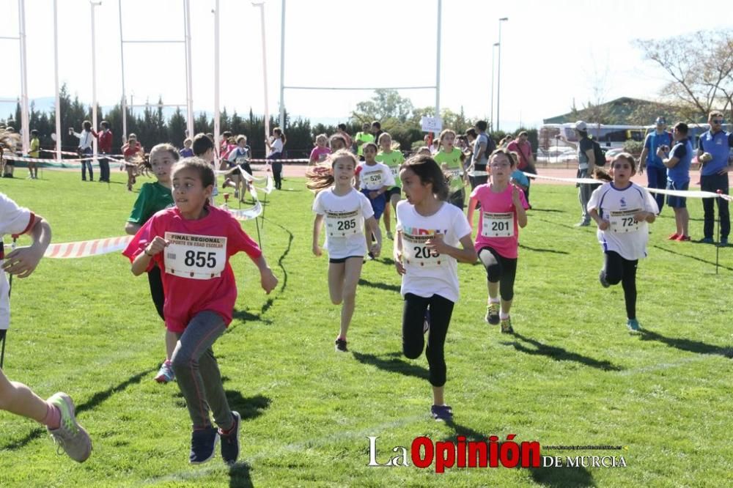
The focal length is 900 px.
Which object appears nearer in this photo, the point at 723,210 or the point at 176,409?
the point at 176,409

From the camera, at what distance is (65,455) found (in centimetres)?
554

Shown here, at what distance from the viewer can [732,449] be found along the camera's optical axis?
5785 mm

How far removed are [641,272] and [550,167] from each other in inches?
1656

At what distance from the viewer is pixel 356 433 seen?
6035 mm

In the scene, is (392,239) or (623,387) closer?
(623,387)

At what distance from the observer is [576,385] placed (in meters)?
7.41

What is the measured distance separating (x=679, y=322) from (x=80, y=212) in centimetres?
1479

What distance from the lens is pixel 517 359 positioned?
27.3 feet

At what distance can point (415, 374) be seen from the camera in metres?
7.73

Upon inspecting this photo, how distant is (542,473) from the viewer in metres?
5.39

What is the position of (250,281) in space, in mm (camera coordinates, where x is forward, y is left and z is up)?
(12531, 1620, -516)

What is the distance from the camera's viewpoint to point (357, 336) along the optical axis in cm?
918

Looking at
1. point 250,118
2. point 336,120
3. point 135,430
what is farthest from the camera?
point 336,120

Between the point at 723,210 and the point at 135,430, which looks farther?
the point at 723,210

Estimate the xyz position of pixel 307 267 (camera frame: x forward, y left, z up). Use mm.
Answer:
(13797, 906, -366)

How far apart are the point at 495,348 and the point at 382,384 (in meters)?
1.79

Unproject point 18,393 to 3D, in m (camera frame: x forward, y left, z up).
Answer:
(4.66, 1.81, -0.78)

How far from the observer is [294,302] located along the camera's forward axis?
11.1 metres

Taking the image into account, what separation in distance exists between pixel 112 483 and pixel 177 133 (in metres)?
48.2

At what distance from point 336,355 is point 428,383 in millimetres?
1290

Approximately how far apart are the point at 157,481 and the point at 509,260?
5054 millimetres

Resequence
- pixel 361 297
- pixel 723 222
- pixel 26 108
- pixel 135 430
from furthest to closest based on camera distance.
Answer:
1. pixel 26 108
2. pixel 723 222
3. pixel 361 297
4. pixel 135 430
